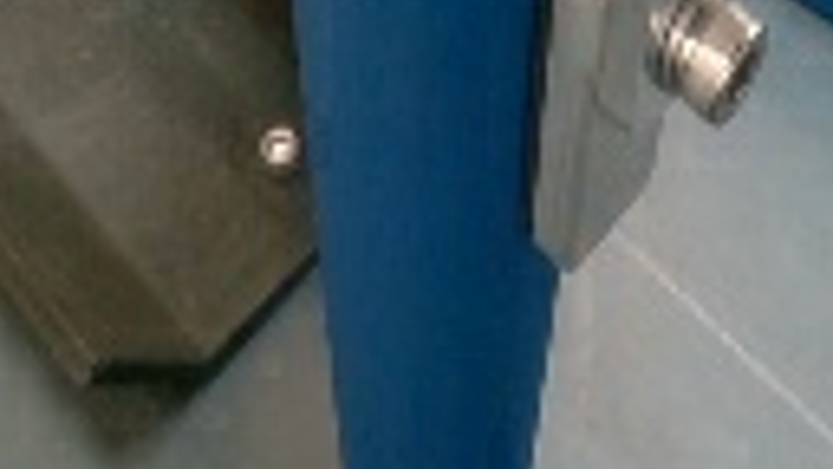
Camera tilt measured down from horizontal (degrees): 54
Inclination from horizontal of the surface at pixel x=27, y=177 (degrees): 50
